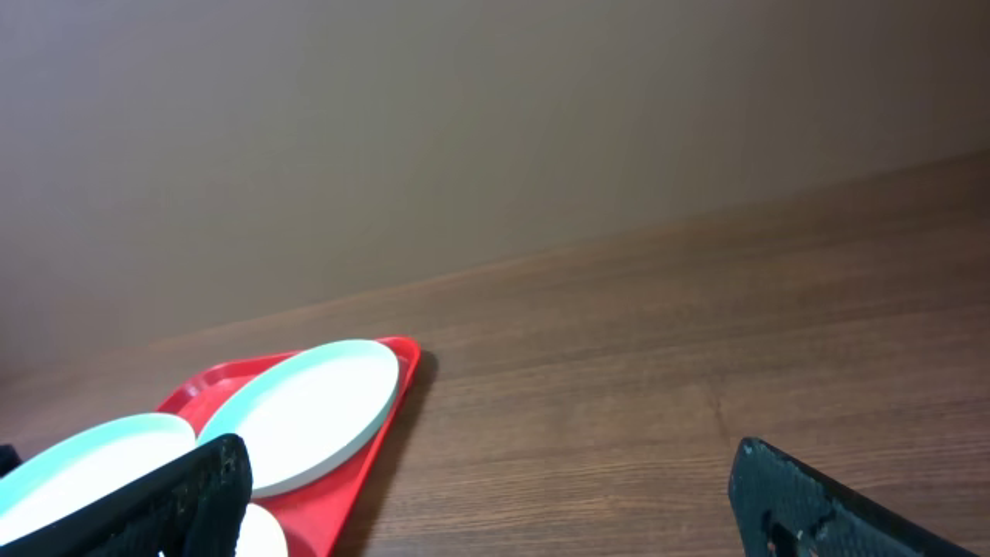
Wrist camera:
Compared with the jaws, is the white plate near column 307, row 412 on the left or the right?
Hmm, left.
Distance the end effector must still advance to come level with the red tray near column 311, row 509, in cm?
About 17.6 cm along the axis.
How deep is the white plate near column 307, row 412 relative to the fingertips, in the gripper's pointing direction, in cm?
28.9 cm along the approach axis.
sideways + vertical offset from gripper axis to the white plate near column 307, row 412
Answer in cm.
It's 16.8 cm left and 22.9 cm down.
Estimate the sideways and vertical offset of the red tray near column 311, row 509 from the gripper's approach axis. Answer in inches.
Move 4.9 in left and 8.7 in down.
